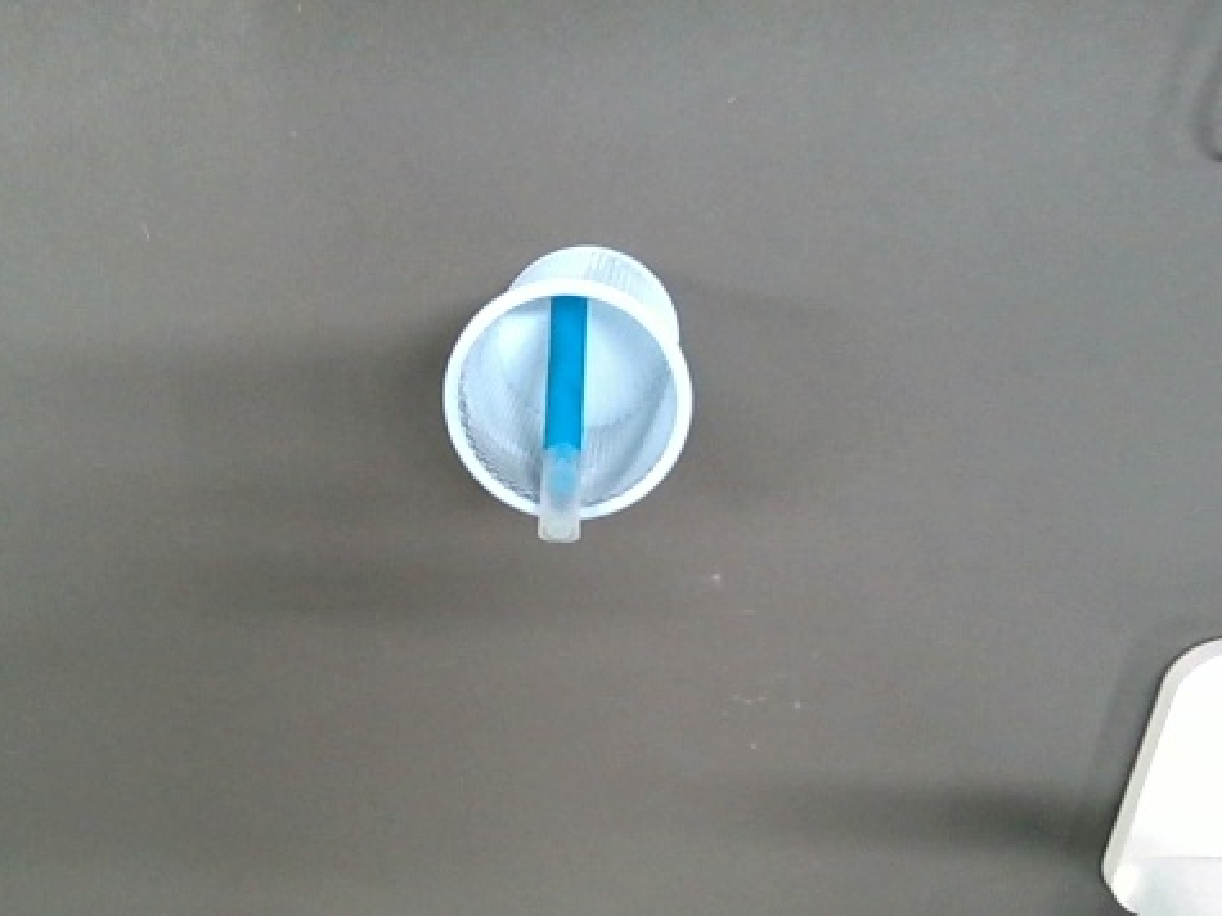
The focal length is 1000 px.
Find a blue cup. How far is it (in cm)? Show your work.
Position in the image: (469, 374)
Opposite edges: (491, 298), (662, 481)
Apparent span = √((662 − 491)² + (481 − 298)²) = 250 px
Real span ≈ 9.0 cm
Distance from the camera = focal length × real span ÷ apparent span = 1000 × 9.0 ÷ 250 = 36.0 cm
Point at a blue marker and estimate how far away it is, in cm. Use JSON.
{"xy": [567, 400], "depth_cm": 38.7}
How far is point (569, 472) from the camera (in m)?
0.377
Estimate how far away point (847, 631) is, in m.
0.504
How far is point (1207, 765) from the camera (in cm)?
50.0
